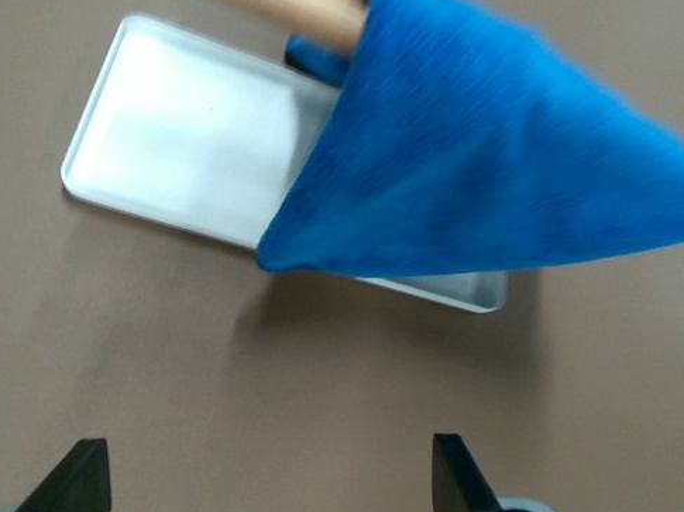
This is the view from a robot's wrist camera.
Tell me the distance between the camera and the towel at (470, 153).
184mm
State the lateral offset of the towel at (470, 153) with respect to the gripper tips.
right by 65mm
